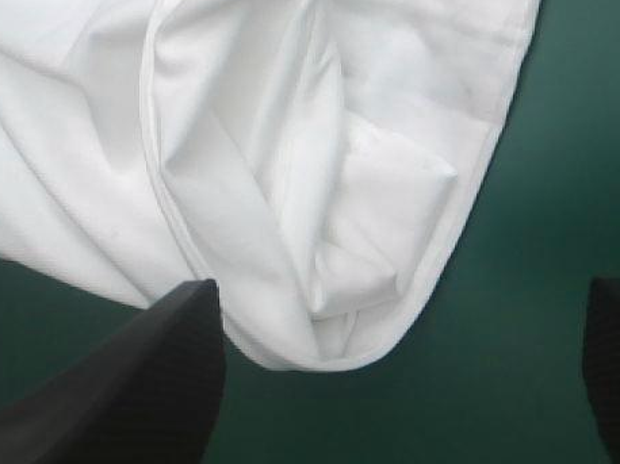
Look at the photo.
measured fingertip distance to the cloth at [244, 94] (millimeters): 166
